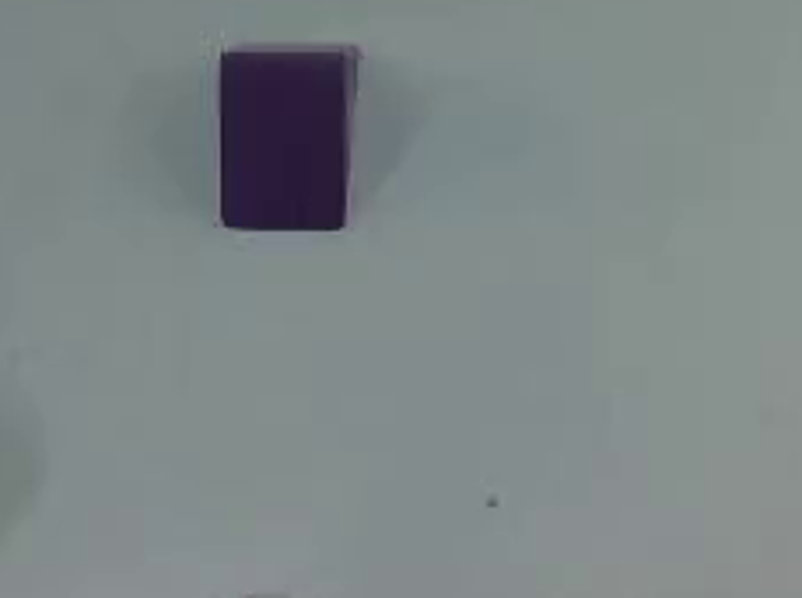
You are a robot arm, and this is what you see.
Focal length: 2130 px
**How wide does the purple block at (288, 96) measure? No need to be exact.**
It's about 3 cm across.

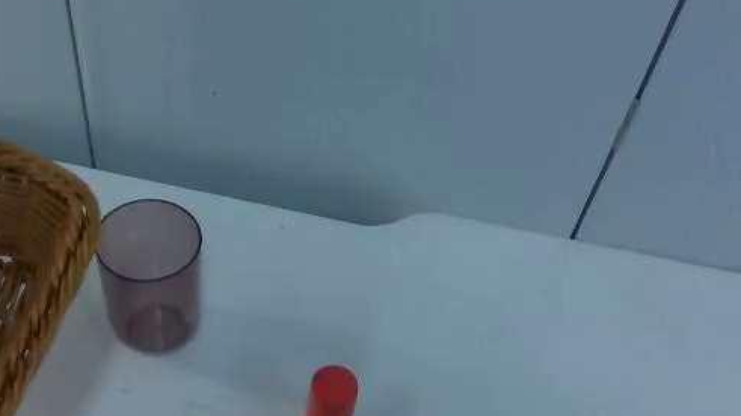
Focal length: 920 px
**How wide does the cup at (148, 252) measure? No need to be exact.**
It's about 6 cm across.

